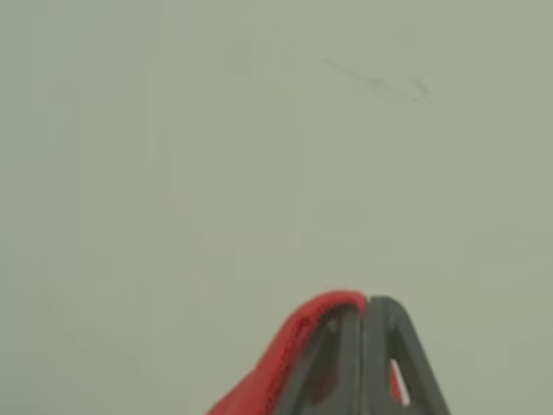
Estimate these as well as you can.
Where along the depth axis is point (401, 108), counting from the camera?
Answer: 0.458m.
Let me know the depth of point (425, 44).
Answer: 0.451m.
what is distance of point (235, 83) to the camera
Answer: 0.461m.
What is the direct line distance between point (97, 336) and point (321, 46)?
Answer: 0.254m.
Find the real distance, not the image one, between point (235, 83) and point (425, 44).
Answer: 0.127m.
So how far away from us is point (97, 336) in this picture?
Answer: 0.492m.
